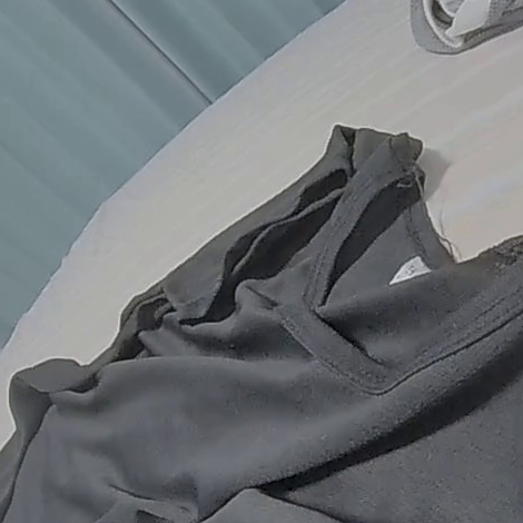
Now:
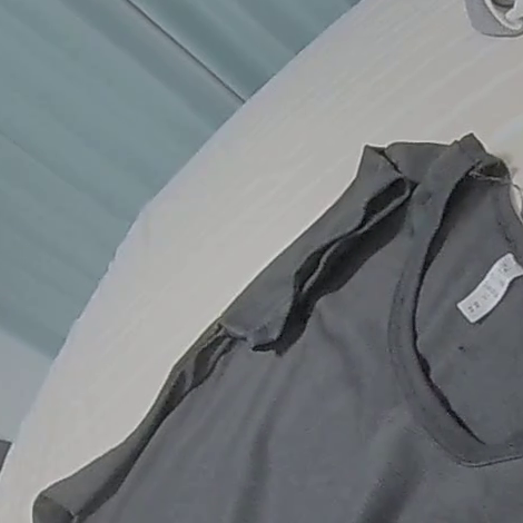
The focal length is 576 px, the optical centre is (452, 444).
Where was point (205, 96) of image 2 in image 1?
[174, 96]
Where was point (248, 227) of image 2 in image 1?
[185, 232]
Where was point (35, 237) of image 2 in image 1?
out of view
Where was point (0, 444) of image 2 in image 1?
out of view
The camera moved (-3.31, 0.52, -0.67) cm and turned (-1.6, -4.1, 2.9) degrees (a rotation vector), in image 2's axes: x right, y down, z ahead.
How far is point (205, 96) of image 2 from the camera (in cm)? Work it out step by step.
In image 1: (174, 96)
Lens distortion: too large to triangulate
Depth: about 146.6 cm
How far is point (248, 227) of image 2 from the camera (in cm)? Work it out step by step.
In image 1: (185, 232)
Lens distortion: too large to triangulate
Depth: about 54.4 cm
